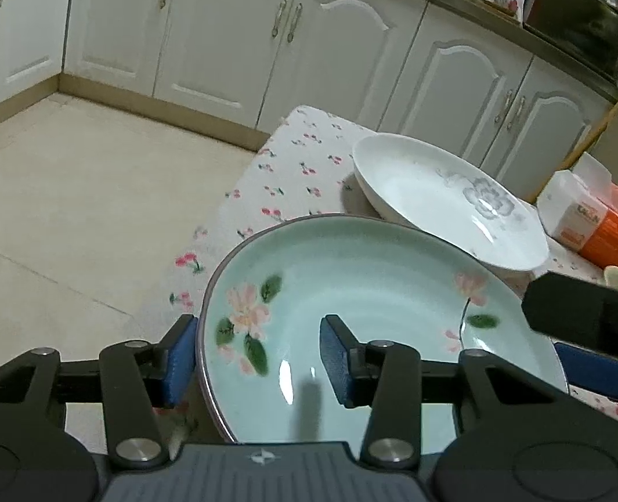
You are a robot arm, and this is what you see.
**Work out how far point (9, 229) is from the camera's viewpoint. Report lengths in cm.**
Estimated at 83.6 centimetres.

**Checking: how far is point (97, 223) from the grey flower at pixel (491, 198)? Report lengths in cm.**
The distance is about 88.9 centimetres.

**I need to know: is the grey flower at pixel (491, 198) over 20 centimetres from the camera? Yes or no?**
yes

**What distance is point (97, 223) from the camera at? Report lengths in cm.**
The depth is 95.7 centimetres.

**Determine whether point (527, 107) or point (18, 259) is closer to the camera.**
Point (18, 259) is nearer the lens.

**Say the depth of point (325, 61). Report lengths in cm.**
Depth: 135.4 centimetres.

**What is the distance between point (314, 60) and point (9, 229), measured point to point? Report lengths in cm.**
About 107.8 centimetres, straight-line.

